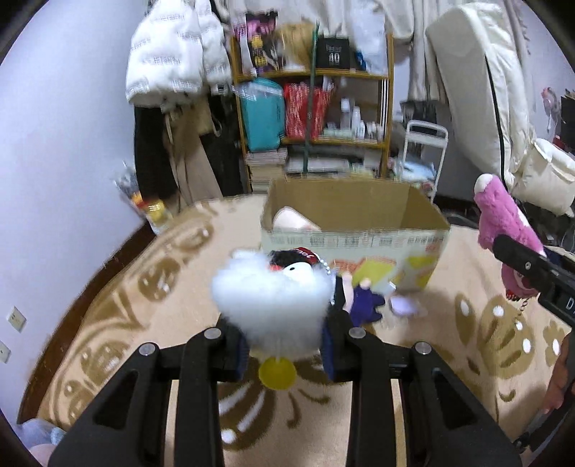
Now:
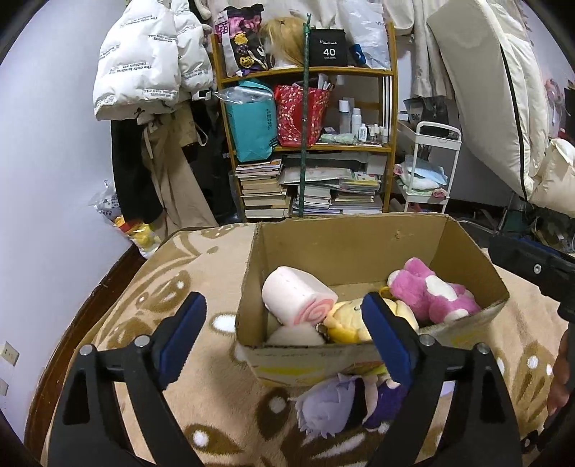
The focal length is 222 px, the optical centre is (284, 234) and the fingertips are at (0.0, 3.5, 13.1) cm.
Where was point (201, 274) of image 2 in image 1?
[221, 227]
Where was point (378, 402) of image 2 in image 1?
[354, 300]
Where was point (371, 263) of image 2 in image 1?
[352, 215]
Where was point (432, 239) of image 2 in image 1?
[399, 200]
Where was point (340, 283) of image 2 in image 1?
[328, 230]
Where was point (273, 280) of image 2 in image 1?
[281, 212]
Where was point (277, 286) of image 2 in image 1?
[284, 217]
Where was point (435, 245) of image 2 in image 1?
[402, 205]
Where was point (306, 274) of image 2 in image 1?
[303, 216]
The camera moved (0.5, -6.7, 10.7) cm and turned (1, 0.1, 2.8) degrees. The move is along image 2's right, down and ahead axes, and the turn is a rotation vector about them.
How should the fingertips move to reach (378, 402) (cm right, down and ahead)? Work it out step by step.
Same point in image 1: (354, 300)
Lens distortion: too large to triangulate
Estimated depth ≈ 13.7 cm
Right of the camera ≈ 8.1 cm
Down from the camera ≈ 14.5 cm
Offset = (right, down, depth) − fingertips = (8.1, 14.5, 13.7) − (0.0, 3.5, 13.1) = (8.1, 11.0, 0.6) cm
Between the fingers? no
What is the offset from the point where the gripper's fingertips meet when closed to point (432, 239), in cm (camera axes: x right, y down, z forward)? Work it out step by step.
Same point in image 1: (399, 200)
Lens distortion: too large to triangulate
Estimated depth ≈ 24.4 cm
Right of the camera ≈ 19.5 cm
Down from the camera ≈ 0.6 cm
Offset = (right, down, depth) − fingertips = (19.5, 0.6, 24.4) − (0.0, 3.5, 13.1) = (19.5, -2.9, 11.3) cm
Between the fingers? no
